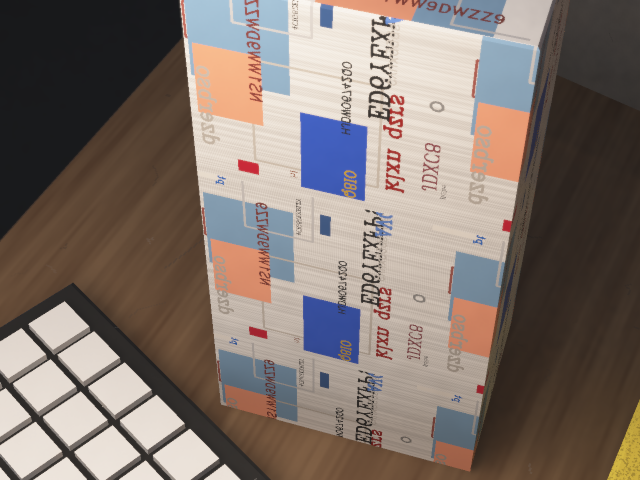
The spot at pixel (550, 64) is less than 720 millimetres from camera, true? Write 1 for yes and 0 for no. 1
camera to the spot at pixel (120, 114) distance pls
I need it in mm. Digits only. 568
How far does the spot at pixel (127, 144) sit from the spot at pixel (49, 460) (mm)? Digits only. 172
How far away does the spot at pixel (105, 42) sit from the point where this was shot (mm)? Digits only. 1731
Farther one, the spot at pixel (127, 144) or the spot at pixel (49, 460)? spot at pixel (127, 144)
